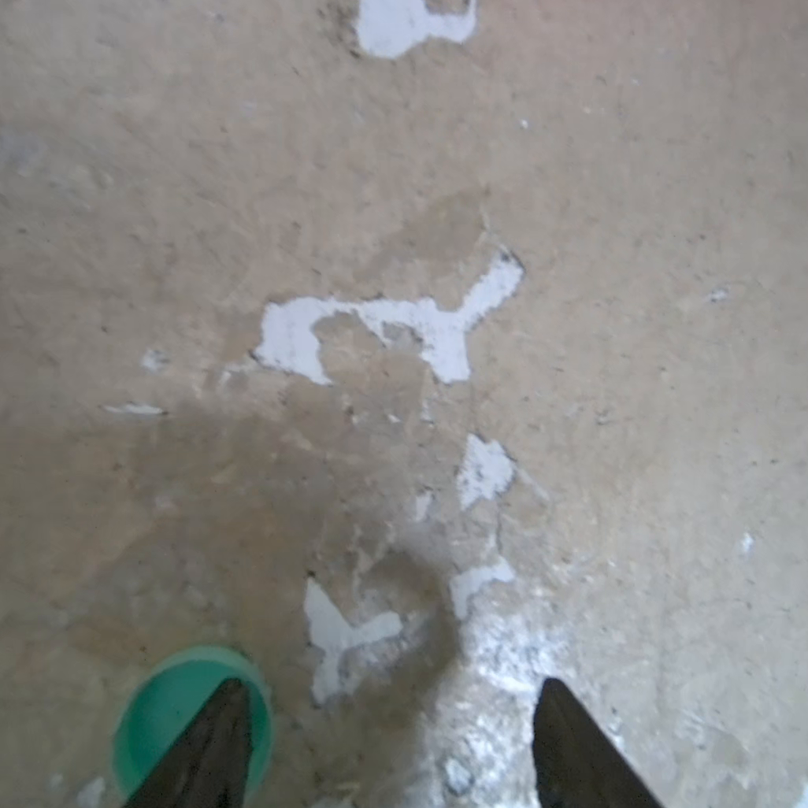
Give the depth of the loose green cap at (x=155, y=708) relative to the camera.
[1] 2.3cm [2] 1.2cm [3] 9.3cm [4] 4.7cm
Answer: 3
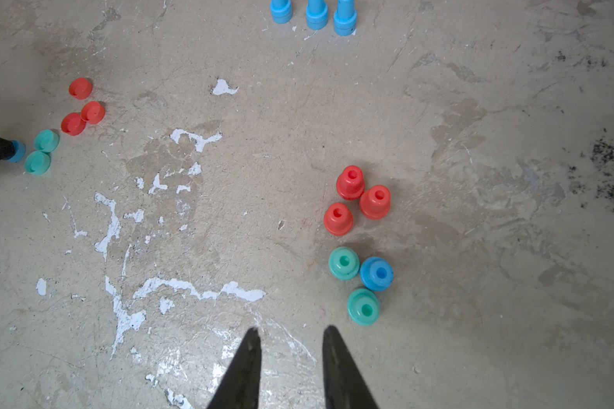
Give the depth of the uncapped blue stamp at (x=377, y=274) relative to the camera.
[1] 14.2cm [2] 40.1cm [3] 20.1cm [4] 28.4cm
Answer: 3
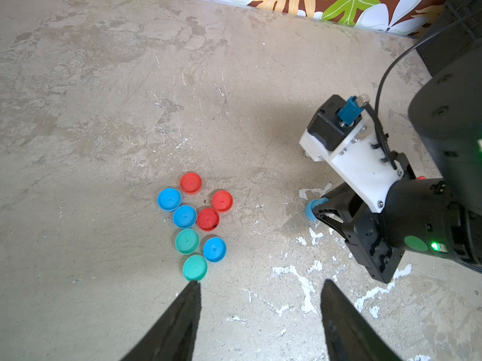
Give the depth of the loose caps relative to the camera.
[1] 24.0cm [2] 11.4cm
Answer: 1
